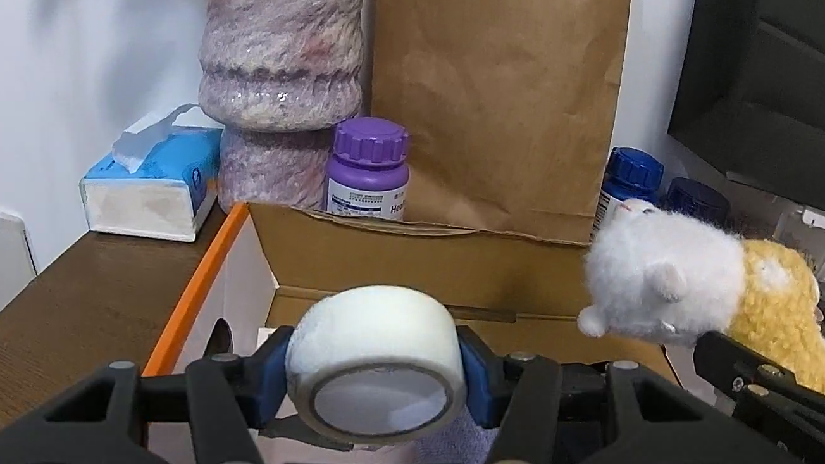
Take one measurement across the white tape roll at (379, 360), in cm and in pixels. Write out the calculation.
Real span ≈ 4.7 cm
Opposite edges: (287, 381), (459, 350)
Span in the image = √((459 − 287)² + (381 − 350)²) = 175 px
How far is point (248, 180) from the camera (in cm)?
36.6
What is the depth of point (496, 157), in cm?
35.5
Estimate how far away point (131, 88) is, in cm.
47.2
